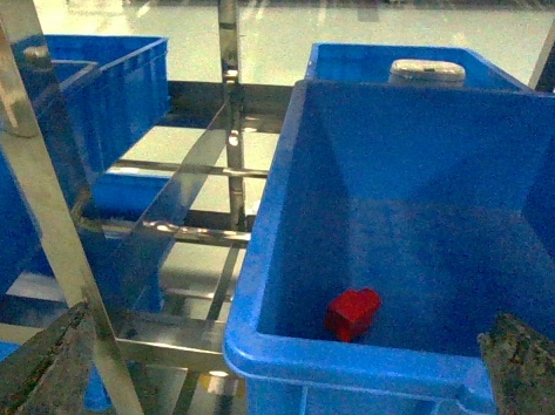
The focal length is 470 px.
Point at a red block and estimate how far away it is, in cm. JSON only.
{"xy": [352, 313], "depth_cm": 45.0}
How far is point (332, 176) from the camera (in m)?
0.69
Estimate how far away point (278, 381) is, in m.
0.23
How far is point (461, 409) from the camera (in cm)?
21.9
